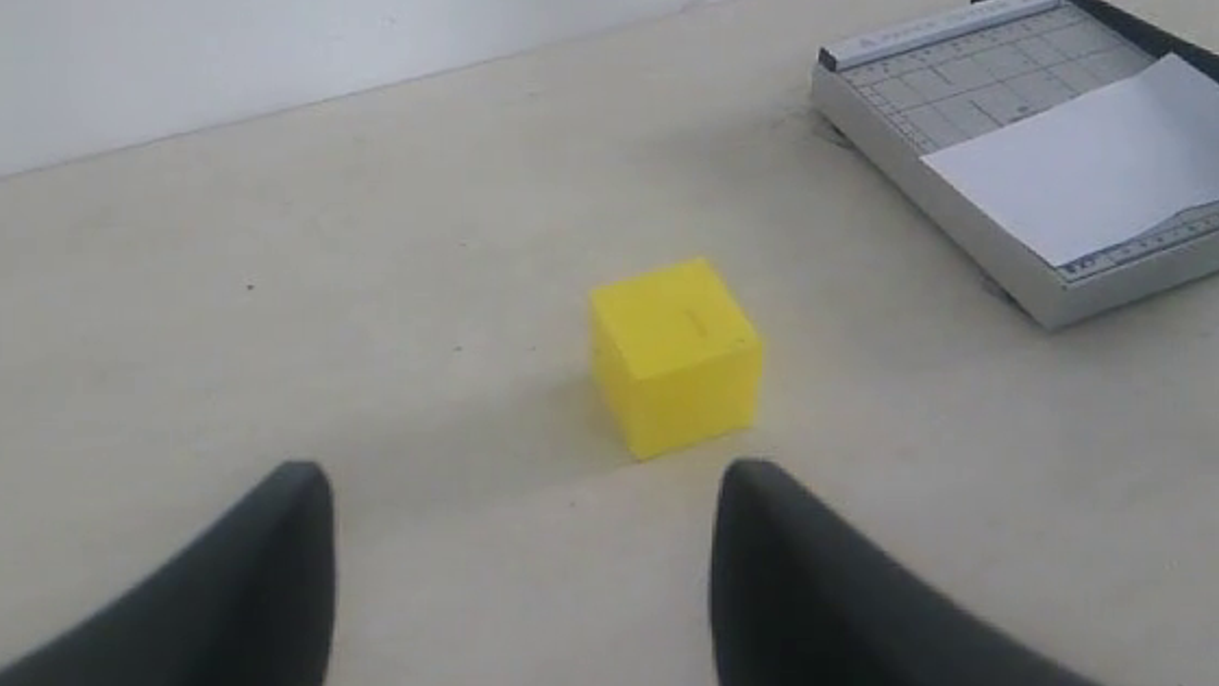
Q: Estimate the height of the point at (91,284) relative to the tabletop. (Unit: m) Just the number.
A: 0.000
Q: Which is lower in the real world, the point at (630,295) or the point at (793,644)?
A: point at (630,295)
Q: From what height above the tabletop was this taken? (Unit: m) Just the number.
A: 0.416
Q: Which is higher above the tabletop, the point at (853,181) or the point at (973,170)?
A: point at (973,170)
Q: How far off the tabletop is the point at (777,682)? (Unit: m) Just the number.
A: 0.315
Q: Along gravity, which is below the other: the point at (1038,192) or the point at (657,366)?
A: point at (1038,192)
